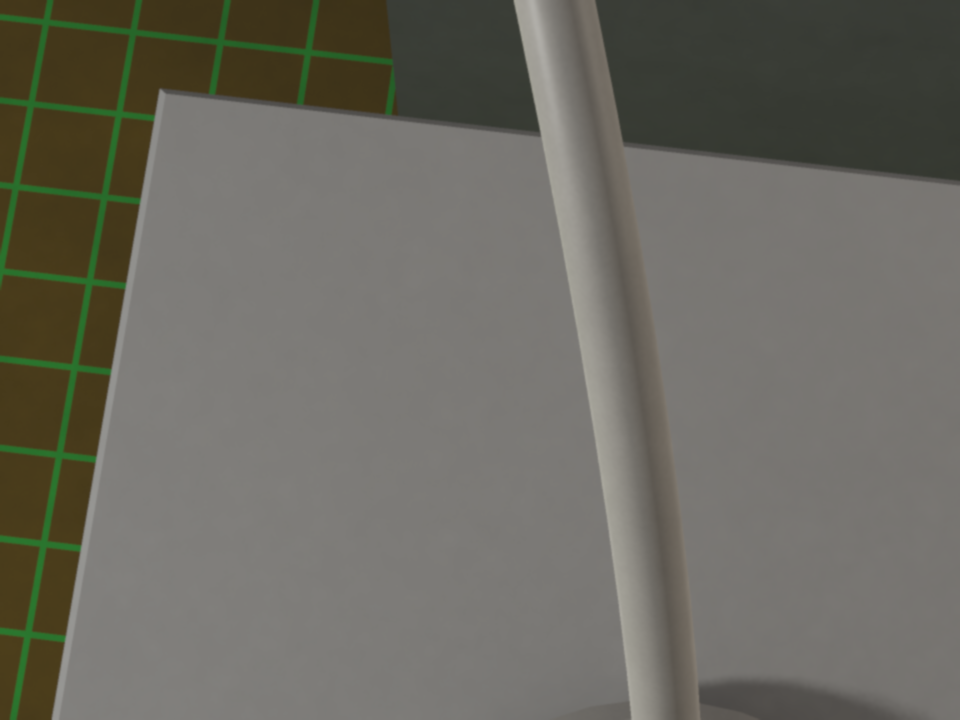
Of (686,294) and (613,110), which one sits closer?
(613,110)

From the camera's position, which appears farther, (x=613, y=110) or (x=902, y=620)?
(x=902, y=620)

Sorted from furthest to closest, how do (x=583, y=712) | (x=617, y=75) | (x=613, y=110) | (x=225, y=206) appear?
(x=617, y=75), (x=225, y=206), (x=583, y=712), (x=613, y=110)

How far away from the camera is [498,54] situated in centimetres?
149.9

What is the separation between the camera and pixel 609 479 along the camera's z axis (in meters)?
0.485

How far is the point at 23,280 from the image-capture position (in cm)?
164.7

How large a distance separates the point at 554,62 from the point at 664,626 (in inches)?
3.93

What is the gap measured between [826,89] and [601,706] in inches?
31.60

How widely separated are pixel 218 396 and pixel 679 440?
0.110 m

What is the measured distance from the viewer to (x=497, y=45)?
1488mm

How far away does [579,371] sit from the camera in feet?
2.497

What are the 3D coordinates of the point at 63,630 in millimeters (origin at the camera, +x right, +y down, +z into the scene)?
(-208, 135, 1591)

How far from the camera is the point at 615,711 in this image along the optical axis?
2.365 feet

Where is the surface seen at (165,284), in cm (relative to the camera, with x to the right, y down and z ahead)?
(-7.6, -1.8, 76.9)

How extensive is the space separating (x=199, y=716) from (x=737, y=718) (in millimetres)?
124

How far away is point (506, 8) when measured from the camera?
56.93 inches

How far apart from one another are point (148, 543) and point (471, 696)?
84 millimetres

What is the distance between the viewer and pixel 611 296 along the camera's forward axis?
1.528 feet

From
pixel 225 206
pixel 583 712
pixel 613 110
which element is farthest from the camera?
pixel 225 206

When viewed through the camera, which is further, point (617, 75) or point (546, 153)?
point (617, 75)

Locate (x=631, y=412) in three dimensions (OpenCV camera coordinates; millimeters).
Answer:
(23, 8, 475)

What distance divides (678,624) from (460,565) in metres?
0.244

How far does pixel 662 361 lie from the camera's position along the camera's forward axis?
761 millimetres
